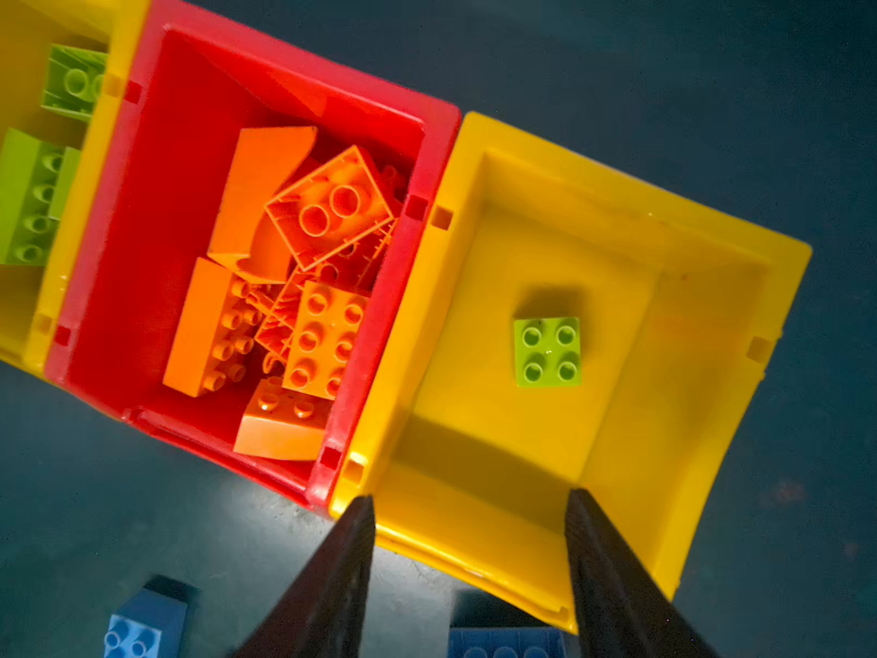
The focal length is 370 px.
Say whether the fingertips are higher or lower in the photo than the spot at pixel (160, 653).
higher
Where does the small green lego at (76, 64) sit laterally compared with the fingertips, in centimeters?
left 19.3 centimeters
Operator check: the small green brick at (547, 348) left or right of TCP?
right
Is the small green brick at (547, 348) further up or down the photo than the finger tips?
up
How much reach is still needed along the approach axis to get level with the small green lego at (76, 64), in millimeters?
~162 millimeters
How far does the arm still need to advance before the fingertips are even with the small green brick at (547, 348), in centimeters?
~8.9 centimeters
